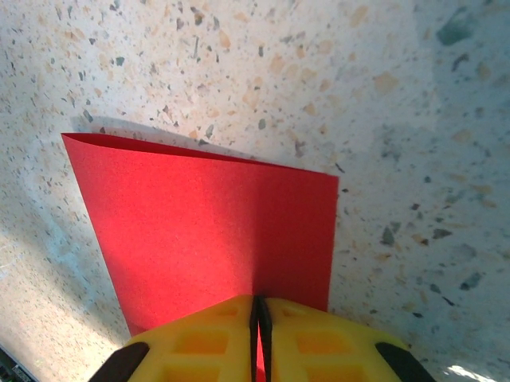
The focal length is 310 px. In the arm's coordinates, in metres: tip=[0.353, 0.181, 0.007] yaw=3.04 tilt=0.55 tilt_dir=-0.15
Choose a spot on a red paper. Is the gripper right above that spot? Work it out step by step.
Red paper: pixel (199, 228)
Where the gripper would land: (262, 308)
Offset right in the picture ≈ -0.019 m
Offset up in the picture ≈ 0.023 m
Picture right, in the arm's axes = (cos(yaw), sin(yaw)) = (cos(3.04), sin(3.04)) = (-0.995, 0.101)
Picture up, in the arm's axes = (-sin(yaw), cos(yaw)) = (-0.101, -0.995)
Move = offset right * picture right + offset up * picture up = -0.019 * (-0.995, 0.101) + 0.023 * (-0.101, -0.995) = (0.017, -0.025) m
New position = tip + move = (0.353, 0.181) + (0.017, -0.025) = (0.370, 0.156) m
Distance to move = sqrt(0.017^2 + (-0.025)^2) = 0.030 m
Lined up (within 0.02 m)? 0.030 >= 0.02, so no
